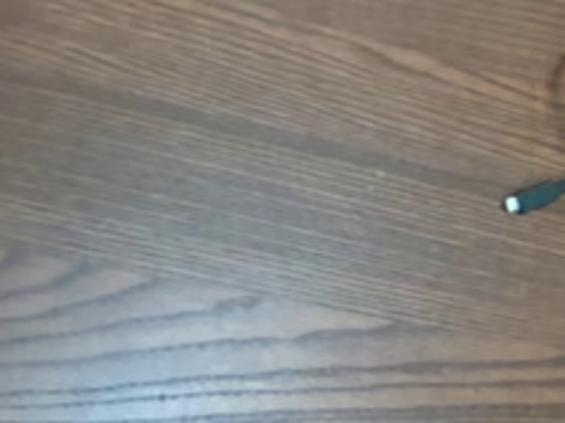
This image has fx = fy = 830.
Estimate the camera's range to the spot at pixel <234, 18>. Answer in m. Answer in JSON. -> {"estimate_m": 0.446}
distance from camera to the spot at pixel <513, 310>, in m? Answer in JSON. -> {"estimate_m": 0.433}
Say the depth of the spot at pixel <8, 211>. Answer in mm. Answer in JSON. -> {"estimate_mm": 370}
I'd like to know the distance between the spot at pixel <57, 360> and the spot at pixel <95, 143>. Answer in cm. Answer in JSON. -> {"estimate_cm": 10.5}
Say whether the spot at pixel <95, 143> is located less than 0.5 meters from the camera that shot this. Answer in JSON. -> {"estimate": true}
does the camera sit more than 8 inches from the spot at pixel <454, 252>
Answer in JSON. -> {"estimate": true}
